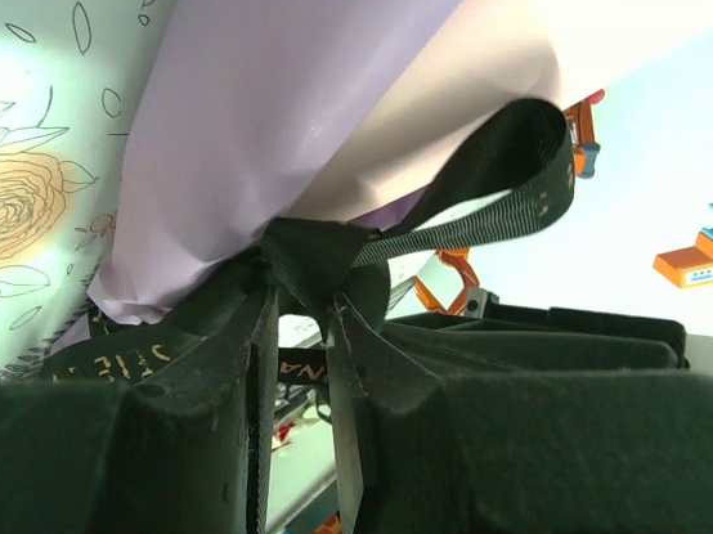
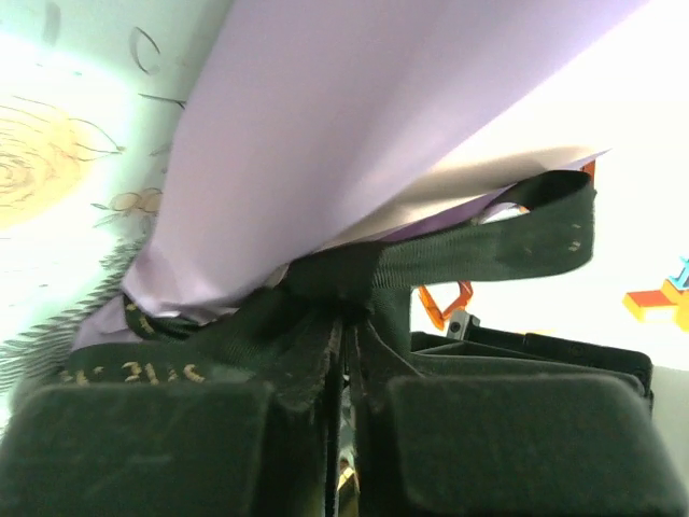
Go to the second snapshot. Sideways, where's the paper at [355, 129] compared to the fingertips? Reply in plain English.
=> 2 millimeters to the right or so.
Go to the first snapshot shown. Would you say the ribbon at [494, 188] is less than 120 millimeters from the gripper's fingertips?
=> Yes.
